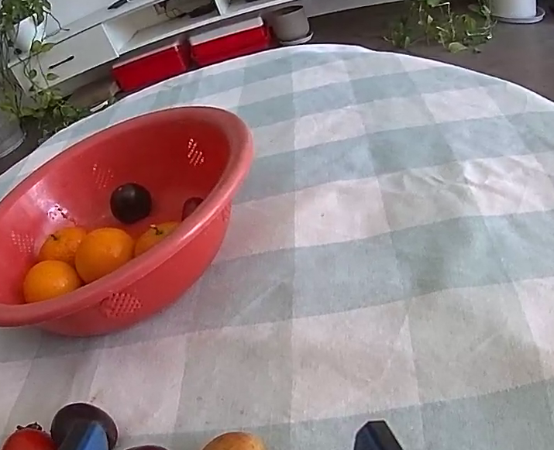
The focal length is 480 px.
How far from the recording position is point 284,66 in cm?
48.7

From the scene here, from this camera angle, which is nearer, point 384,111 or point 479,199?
point 479,199

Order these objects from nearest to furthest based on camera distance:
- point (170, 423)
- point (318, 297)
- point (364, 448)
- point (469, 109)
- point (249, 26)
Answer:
point (364, 448) → point (170, 423) → point (318, 297) → point (469, 109) → point (249, 26)

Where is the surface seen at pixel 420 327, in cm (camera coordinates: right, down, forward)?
(6.3, 4.3, 19.8)

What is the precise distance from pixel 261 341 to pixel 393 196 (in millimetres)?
120

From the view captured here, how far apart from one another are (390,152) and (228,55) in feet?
6.232

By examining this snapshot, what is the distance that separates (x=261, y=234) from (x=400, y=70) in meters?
0.237

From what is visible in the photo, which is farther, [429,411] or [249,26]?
[249,26]

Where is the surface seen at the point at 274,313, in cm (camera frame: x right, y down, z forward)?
(-0.1, 4.3, 22.6)

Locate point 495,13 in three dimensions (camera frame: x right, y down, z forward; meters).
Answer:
(0.939, -0.935, 1.740)

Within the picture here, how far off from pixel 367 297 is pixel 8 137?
2364mm

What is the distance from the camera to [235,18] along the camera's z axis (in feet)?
6.475

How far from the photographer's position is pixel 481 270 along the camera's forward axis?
21.3 cm

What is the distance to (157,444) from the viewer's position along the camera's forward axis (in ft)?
0.610

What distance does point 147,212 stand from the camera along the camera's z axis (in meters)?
0.328

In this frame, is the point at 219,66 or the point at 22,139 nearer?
the point at 219,66

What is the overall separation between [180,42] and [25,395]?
205.5 centimetres

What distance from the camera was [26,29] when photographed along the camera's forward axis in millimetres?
1824

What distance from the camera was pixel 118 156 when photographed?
1.108ft

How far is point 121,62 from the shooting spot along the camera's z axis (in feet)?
6.759

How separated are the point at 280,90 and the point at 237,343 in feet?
0.957

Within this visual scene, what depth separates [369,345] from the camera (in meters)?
0.198

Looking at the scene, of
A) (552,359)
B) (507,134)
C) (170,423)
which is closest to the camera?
(552,359)
